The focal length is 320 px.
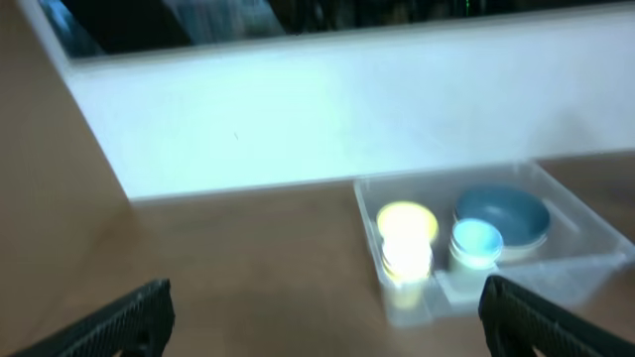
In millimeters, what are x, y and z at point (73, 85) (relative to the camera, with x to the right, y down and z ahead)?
(-572, -218, 741)

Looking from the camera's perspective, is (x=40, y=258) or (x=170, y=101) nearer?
(x=40, y=258)

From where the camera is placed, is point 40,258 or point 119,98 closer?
point 40,258

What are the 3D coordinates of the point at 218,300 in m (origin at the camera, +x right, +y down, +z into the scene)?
(-0.197, 0.238, 0.626)

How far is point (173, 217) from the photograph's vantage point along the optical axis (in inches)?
33.73

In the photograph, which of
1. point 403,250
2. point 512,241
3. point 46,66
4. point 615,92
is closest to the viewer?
point 403,250

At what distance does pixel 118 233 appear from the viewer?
823 mm

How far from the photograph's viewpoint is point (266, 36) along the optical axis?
0.73m

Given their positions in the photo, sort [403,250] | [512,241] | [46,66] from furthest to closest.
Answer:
[46,66], [512,241], [403,250]

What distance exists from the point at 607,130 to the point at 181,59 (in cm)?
112.0

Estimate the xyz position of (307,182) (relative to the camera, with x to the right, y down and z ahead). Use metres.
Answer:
(-0.036, 0.011, 0.921)

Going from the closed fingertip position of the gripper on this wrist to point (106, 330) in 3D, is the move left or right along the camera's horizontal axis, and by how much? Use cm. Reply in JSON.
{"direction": "left", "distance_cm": 4.4}

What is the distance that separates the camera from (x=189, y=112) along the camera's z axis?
0.79 metres

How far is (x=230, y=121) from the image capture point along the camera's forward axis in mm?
808

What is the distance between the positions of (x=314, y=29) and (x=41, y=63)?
58.6cm

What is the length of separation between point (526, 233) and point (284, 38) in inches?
25.86

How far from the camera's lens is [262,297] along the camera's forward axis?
0.63 m

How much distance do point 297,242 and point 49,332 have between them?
50.1 centimetres

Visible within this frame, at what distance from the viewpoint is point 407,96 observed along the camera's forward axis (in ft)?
2.59

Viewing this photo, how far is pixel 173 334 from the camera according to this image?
575 mm

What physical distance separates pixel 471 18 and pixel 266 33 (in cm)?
48.1

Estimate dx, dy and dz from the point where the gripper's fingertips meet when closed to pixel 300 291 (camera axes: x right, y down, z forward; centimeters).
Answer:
(-3.8, 18.5, 53.3)

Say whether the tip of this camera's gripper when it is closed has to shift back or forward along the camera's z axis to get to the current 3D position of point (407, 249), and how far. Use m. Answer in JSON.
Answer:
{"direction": "forward", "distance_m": 0.431}

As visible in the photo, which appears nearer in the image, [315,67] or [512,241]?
[512,241]

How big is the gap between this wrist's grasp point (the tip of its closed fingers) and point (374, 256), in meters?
0.43

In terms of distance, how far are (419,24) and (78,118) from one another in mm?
838

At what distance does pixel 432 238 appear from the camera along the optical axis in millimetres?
629
